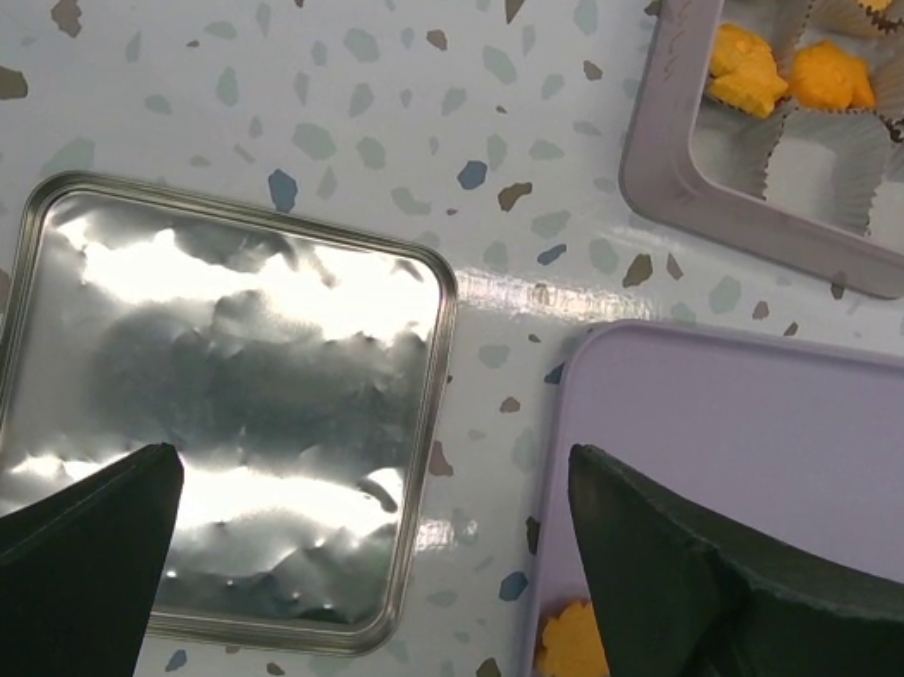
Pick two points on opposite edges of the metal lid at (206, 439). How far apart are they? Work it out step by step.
True span ≈ 18.8 cm
Edge pixels: (166, 632), (255, 209)
Span in the image = √((255 - 166)² + (632 - 209)²) = 432 px
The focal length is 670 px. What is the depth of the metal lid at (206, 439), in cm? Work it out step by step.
Distance = focal length × true span / span in the image = 670 × 18.8 / 432 = 29.2 cm
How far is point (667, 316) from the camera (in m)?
0.34
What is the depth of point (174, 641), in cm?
29.0
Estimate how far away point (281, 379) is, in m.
0.30
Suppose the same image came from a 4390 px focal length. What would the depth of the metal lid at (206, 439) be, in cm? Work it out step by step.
Distance = focal length × true span / span in the image = 4390 × 18.8 / 432 = 191.0 cm
